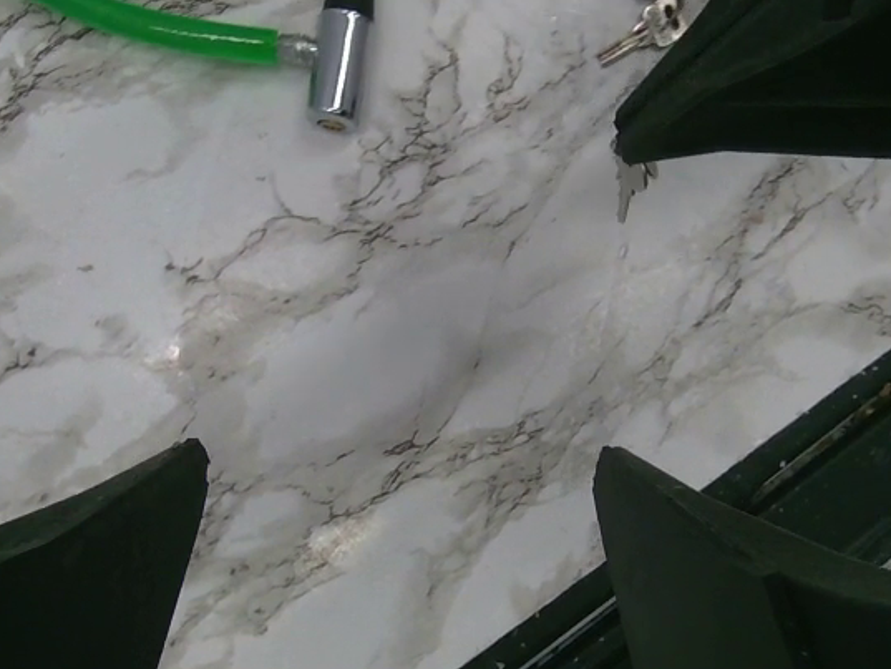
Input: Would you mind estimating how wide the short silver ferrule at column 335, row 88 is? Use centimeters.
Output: My estimate is 1.9 centimeters.
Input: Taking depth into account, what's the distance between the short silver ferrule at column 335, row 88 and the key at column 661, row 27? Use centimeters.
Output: Just about 14.4 centimeters.
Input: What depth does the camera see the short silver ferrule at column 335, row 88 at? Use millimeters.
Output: It's 245 millimeters away.
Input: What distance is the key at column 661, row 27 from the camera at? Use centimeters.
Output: The key at column 661, row 27 sits about 27.6 centimeters away.
